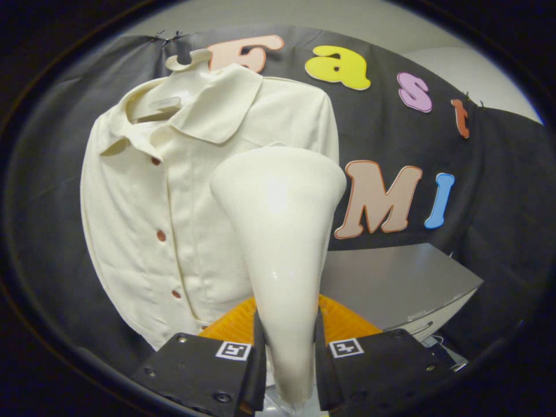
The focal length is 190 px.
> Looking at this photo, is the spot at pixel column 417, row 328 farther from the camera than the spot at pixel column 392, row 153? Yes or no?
no
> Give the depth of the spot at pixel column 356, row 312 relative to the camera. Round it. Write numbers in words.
twenty-seven centimetres
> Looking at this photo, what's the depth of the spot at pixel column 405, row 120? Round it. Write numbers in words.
fifty centimetres
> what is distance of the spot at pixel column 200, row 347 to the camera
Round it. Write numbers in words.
six centimetres
